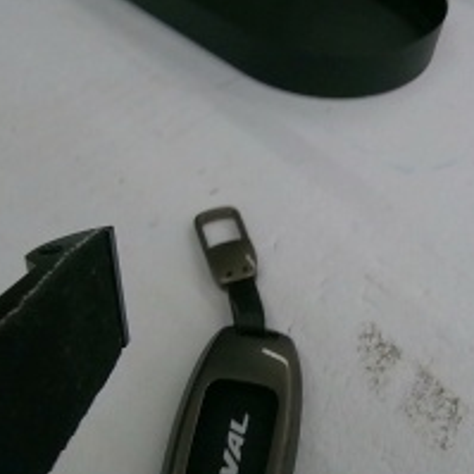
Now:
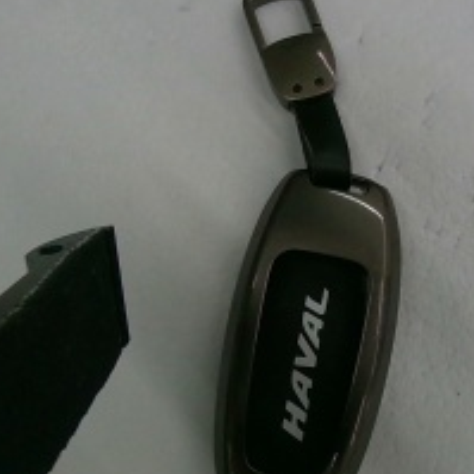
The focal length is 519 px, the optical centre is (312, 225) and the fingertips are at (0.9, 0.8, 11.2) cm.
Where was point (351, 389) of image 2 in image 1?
out of view
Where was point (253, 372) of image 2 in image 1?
out of view
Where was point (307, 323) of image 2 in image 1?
[231, 440]
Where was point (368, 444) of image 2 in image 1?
out of view
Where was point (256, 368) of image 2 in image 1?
out of view
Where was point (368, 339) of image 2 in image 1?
[277, 446]
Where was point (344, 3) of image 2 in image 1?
[264, 222]
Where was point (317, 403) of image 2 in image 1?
out of view
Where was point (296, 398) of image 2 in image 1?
out of view
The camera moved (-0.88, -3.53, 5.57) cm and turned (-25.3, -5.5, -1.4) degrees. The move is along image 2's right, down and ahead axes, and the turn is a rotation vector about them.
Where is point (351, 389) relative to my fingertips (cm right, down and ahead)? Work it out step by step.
Match in image 1: out of view, so can't triangulate
Depth ≈ 12.5 cm
Right of the camera = (x − centre x) × depth / focal length = (351 − 312) × 12.5 / 519 = 0.9 cm
Down from the camera = (y − centre y) × depth / focal length = (389 − 225) × 12.5 / 519 = 3.9 cm
From the fingertips = (right, down, depth) − fingertips = (0.9, 3.9, 12.5) − (0.9, 0.8, 11.2) = (0.0, 3.1, 1.3) cm
Between the fingers? no
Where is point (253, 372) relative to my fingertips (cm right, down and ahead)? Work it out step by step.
Match in image 1: out of view, so can't triangulate
Depth ≈ 12.7 cm
Right of the camera = (x − centre x) × depth / focal length = (253 − 312) × 12.7 / 519 = -1.4 cm
Down from the camera = (y − centre y) × depth / focal length = (372 − 225) × 12.7 / 519 = 3.6 cm
From the fingertips = (right, down, depth) − fingertips = (-1.4, 3.6, 12.7) − (0.9, 0.8, 11.2) = (-2.3, 2.8, 1.5) cm
Between the fingers? no
